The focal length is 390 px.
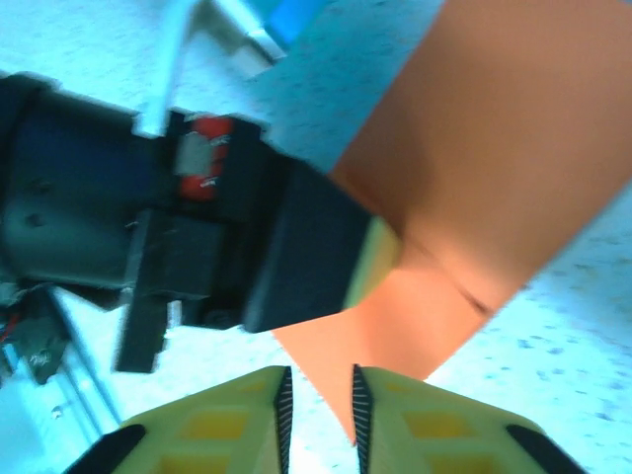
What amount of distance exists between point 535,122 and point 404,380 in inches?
4.41

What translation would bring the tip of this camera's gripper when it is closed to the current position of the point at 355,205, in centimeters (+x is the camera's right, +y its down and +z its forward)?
(1.1, -4.6, 3.5)

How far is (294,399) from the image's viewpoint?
0.200m

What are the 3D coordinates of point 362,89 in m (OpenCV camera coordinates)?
(0.021, -0.070, 0.177)

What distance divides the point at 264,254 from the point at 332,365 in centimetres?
9.1

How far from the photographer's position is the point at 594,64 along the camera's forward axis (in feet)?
0.425

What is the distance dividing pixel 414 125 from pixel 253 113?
0.094 m

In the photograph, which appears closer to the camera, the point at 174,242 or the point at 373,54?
the point at 174,242

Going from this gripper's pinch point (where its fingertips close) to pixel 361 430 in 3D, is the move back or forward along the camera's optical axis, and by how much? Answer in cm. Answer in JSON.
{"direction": "back", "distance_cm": 1.8}

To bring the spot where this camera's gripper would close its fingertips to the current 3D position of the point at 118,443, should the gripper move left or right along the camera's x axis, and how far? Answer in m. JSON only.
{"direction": "left", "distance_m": 0.031}

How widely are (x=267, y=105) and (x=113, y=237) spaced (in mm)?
132

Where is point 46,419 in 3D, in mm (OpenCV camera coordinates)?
(-249, 164, 352)

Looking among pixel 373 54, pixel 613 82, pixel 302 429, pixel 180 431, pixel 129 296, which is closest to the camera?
pixel 180 431

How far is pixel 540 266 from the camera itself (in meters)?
0.139

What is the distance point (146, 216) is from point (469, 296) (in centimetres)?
12.2

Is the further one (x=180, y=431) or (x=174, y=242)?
(x=174, y=242)

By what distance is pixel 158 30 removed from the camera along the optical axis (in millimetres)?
260

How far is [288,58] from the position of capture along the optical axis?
200 mm

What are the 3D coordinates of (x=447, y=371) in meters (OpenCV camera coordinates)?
(0.053, 0.054, 0.158)

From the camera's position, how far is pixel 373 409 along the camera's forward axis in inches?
2.65

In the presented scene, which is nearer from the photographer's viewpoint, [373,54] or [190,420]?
[190,420]

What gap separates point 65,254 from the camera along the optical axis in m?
0.101

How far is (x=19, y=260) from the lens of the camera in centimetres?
9.9

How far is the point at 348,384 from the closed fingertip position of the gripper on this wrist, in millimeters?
97

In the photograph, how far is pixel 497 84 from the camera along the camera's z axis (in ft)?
0.480

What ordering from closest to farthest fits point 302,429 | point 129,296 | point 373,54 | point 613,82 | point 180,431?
1. point 180,431
2. point 129,296
3. point 613,82
4. point 373,54
5. point 302,429

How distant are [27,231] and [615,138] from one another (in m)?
0.177
